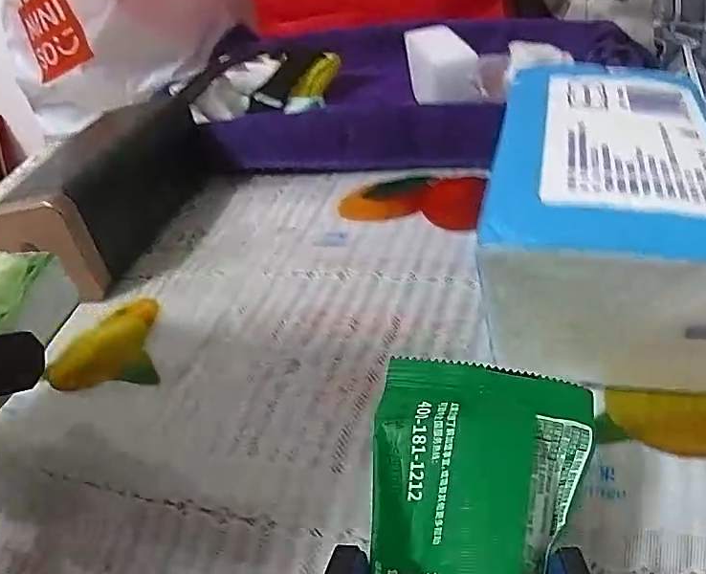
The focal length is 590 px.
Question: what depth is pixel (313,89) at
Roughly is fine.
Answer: The depth is 418 millimeters.

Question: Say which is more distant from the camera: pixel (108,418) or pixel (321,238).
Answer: That would be pixel (321,238).

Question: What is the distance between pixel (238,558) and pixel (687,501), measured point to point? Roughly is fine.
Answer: About 133 millimeters, straight-line.

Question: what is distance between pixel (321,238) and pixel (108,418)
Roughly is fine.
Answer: 129 millimeters or so.

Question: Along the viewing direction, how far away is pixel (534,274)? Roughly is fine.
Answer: Close to 159 millimeters.

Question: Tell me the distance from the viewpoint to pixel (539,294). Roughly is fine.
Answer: 163 millimeters.

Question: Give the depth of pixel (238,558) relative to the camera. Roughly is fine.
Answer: The camera is 159 millimeters from pixel (238,558).

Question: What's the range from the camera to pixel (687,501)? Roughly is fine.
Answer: Approximately 138 millimeters.

